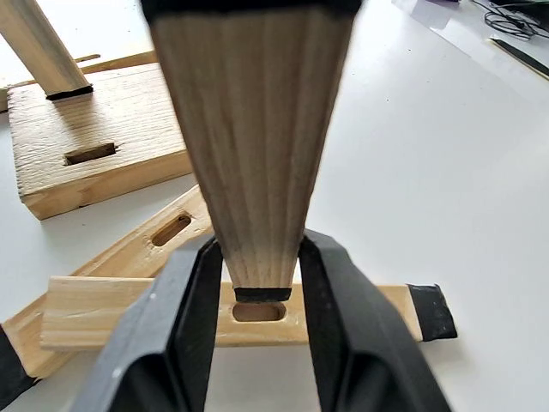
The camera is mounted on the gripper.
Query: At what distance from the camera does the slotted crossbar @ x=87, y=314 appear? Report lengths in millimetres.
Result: 119
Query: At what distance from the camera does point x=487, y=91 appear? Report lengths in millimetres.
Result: 353
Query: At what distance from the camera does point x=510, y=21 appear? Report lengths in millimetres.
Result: 523
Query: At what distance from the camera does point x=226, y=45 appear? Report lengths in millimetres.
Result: 37
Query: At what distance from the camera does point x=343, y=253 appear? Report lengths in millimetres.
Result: 74
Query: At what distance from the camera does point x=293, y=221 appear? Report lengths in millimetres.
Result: 69
